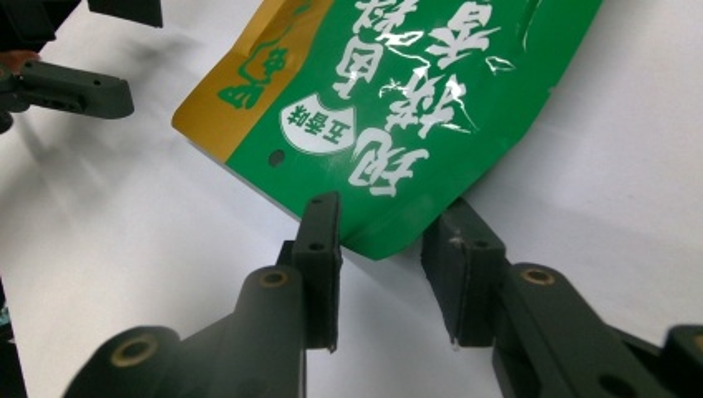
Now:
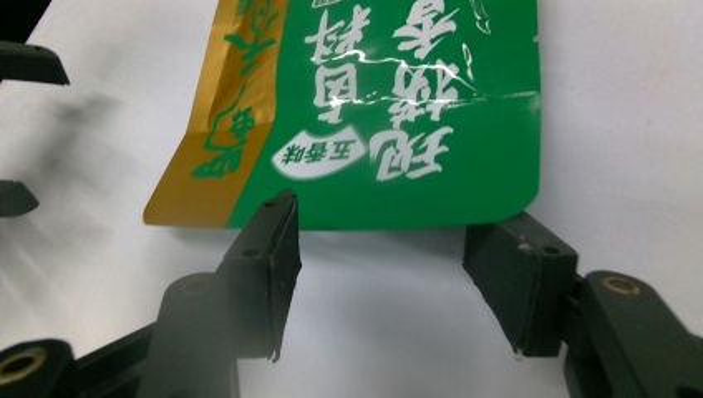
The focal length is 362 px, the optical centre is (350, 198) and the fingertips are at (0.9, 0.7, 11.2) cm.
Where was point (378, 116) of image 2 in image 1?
[482, 72]
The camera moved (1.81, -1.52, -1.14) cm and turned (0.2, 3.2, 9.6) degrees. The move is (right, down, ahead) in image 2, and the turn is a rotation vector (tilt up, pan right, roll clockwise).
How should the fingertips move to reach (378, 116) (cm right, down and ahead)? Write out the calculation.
Match in image 1: (482, 72)
Lens distortion: small
With the camera's turn undone = (482, 72) rotated by (-0.2, -3.2, -9.6) degrees = (437, 57)
Parallax in x = 437 - 378 = 59 px
Pixels from centre = 437 - 350 = 87 px
Depth = (focal length * move right - pixels from centre * move ahead) / parallax = (362 * 1.81 - 87 * (-1.14)) / 59 = (655.22 - (-99.18)) / 59 = 754.4 / 59 = 12.8 cm
Right of the camera = (x - centre x) * depth / focal length = (378 - 350) * 12.8 / 362 = 1.0 cm
Down from the camera = (y - centre y) * depth / focal length = (116 - 198) * 12.8 / 362 = -2.9 cm
From the fingertips = (right, down, depth) - fingertips = (1.0, -2.9, 12.8) - (0.9, 0.7, 11.2) = (0.1, -3.6, 1.6) cm
Is that point where the fingertips would close? no
